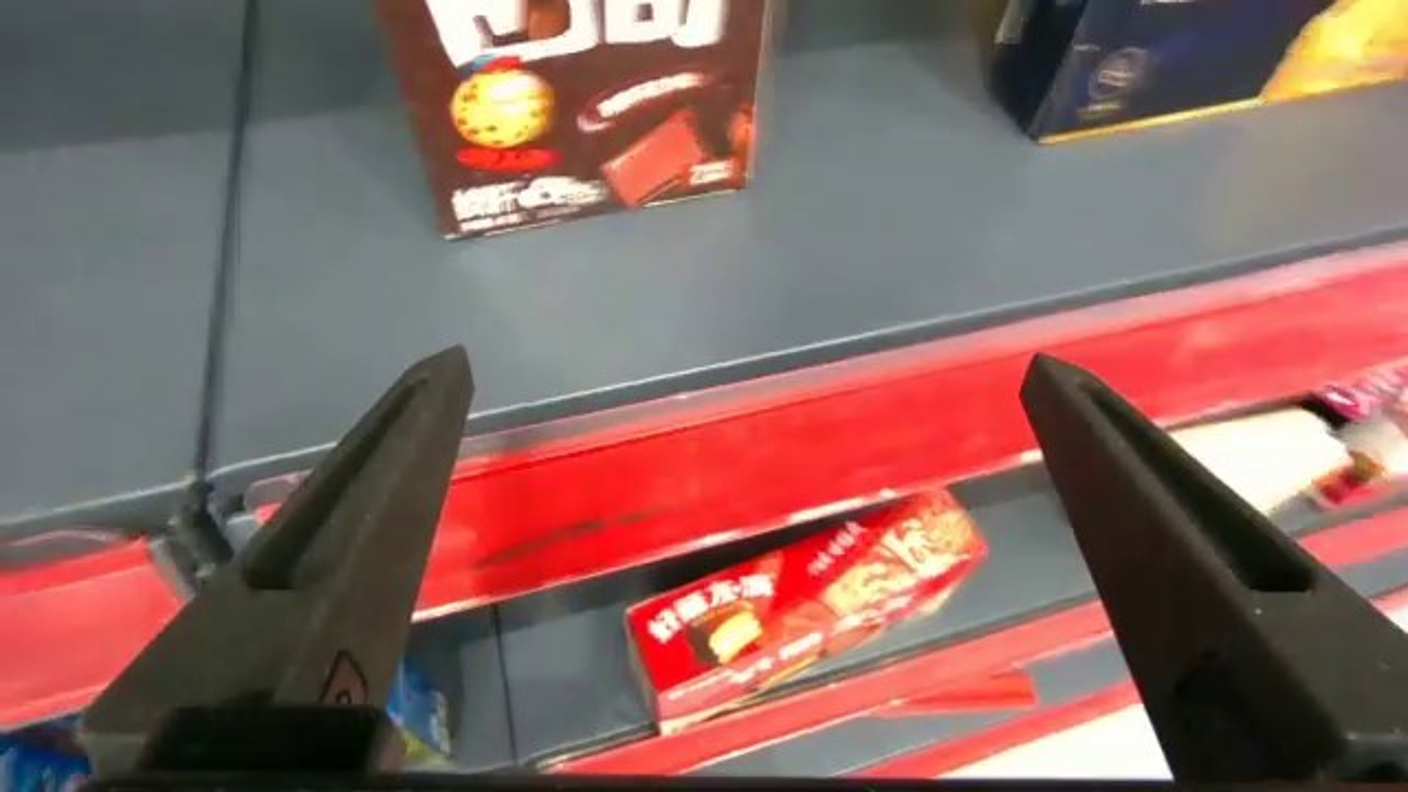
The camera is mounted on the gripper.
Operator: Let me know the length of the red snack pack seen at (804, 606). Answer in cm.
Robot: 24.0
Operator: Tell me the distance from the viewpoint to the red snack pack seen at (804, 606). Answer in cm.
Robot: 46.0
